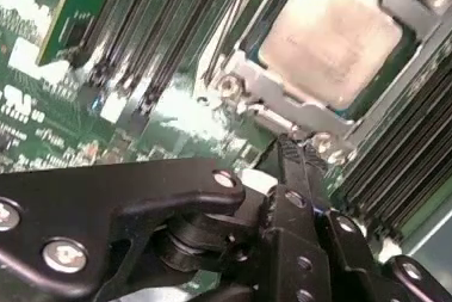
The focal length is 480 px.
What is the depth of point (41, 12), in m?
0.175
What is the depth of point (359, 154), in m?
0.206
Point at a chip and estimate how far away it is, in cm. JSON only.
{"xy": [332, 38], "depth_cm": 17.4}
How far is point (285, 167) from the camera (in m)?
0.146
